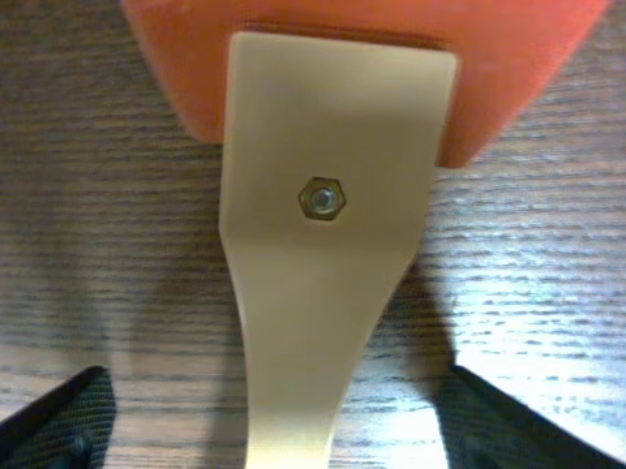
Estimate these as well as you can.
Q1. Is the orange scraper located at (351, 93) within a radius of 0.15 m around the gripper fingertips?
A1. yes

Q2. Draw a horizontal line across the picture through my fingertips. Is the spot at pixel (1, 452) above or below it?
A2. below

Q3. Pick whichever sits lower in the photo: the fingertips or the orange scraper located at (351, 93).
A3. the fingertips

